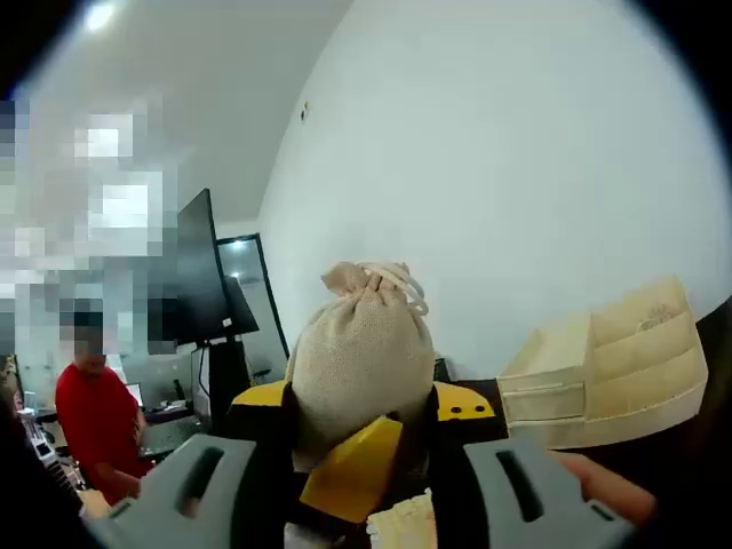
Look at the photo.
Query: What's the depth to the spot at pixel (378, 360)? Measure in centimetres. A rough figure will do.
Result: About 9 centimetres
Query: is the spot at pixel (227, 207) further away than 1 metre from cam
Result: Yes
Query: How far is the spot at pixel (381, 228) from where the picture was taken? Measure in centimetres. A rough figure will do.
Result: About 87 centimetres
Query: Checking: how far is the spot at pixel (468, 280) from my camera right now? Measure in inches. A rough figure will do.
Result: About 24 inches
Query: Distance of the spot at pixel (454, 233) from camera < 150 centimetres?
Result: Yes
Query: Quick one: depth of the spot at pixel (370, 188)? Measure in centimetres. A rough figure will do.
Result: About 88 centimetres
